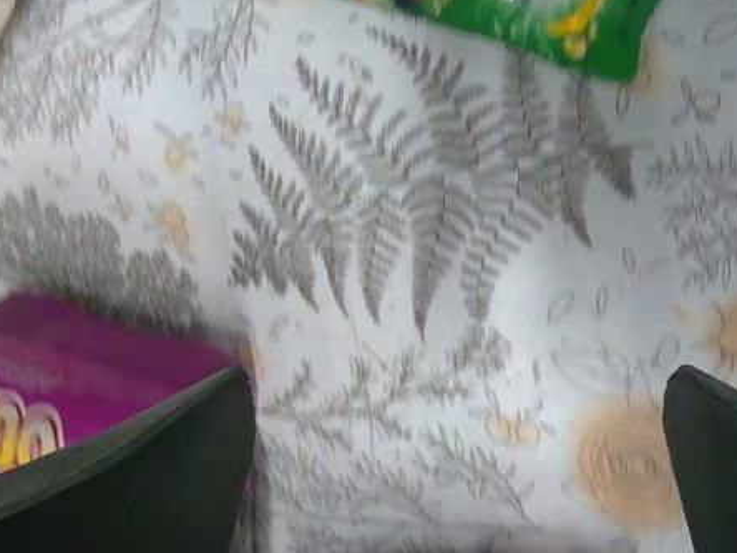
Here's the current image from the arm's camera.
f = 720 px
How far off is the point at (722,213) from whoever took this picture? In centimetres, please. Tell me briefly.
It's about 18.7 cm away.
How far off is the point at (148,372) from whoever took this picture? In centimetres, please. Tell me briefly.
It's about 26.9 cm away.
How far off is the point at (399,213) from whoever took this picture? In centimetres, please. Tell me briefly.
It's about 24.0 cm away.
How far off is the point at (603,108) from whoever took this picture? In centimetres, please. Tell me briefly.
It's about 19.8 cm away.
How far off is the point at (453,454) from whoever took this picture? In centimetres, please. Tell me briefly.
It's about 25.1 cm away.
